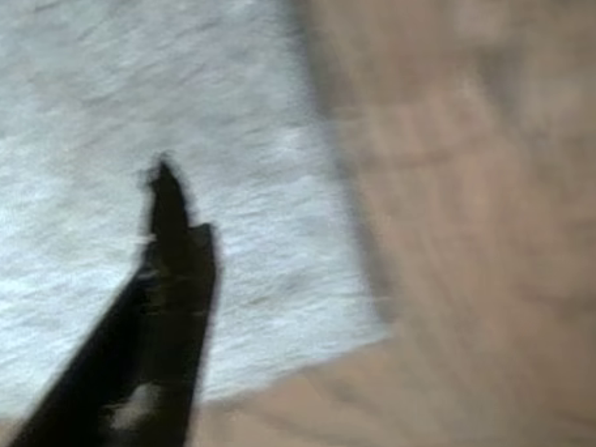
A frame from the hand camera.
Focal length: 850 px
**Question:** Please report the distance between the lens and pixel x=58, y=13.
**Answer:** 221 millimeters

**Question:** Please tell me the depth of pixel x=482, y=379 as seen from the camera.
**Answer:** 415 millimeters

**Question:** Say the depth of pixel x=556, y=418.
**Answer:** 454 millimeters

